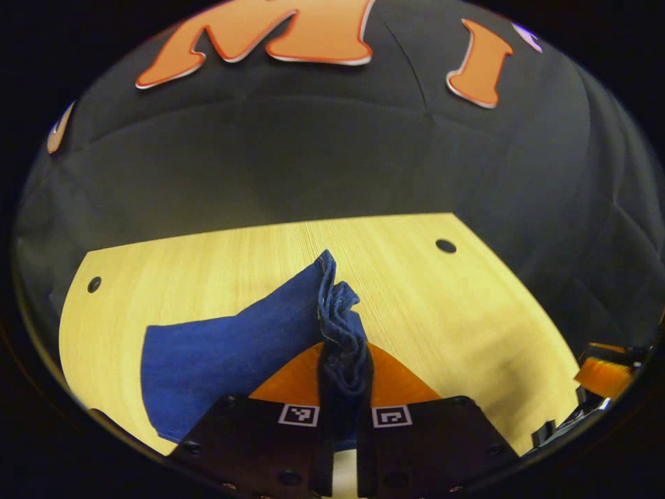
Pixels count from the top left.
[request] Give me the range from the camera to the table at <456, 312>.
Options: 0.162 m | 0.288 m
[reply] 0.288 m
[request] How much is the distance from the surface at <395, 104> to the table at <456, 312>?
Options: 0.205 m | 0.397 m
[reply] 0.397 m
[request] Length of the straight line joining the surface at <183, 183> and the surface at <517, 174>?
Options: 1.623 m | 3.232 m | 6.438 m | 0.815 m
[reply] 0.815 m
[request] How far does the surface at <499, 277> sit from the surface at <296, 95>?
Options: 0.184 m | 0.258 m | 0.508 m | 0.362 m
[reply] 0.508 m
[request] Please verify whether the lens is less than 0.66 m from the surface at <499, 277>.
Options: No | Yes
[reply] Yes
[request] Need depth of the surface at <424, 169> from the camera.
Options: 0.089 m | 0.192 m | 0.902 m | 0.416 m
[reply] 0.416 m
